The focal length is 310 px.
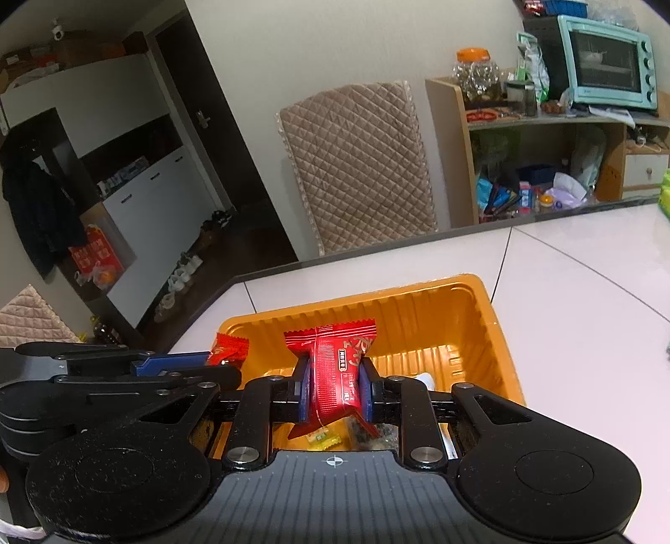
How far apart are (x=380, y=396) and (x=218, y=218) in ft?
10.01

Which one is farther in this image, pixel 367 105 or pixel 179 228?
pixel 179 228

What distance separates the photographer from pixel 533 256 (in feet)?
1.16

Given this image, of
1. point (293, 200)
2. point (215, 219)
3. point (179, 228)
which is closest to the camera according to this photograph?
point (293, 200)

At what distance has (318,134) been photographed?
90.5cm

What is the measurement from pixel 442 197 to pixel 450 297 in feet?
3.58

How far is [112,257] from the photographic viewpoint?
1.78m

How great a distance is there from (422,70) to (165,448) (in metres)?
1.23

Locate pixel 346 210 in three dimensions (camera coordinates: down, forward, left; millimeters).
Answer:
(-271, 1049, -41)

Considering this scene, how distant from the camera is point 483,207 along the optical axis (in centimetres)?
87.0

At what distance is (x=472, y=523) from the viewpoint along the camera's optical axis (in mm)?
37

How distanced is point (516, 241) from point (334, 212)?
0.74 m

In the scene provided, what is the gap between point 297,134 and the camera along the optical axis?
2.987 ft

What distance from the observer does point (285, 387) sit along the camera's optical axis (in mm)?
100

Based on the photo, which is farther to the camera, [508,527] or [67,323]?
[67,323]

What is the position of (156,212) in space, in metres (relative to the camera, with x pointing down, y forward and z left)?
(-0.613, 2.146, 1.415)

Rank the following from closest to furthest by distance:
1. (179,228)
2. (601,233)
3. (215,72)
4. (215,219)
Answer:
(601,233) → (215,72) → (179,228) → (215,219)

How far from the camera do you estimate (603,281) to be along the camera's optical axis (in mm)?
279

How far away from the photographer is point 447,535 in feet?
0.12

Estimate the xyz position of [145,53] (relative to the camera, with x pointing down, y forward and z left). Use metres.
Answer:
(-2.185, 1.859, 1.753)

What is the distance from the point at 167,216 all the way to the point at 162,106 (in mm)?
1110

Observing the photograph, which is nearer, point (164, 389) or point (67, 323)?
point (164, 389)

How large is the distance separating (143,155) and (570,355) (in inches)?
112.95
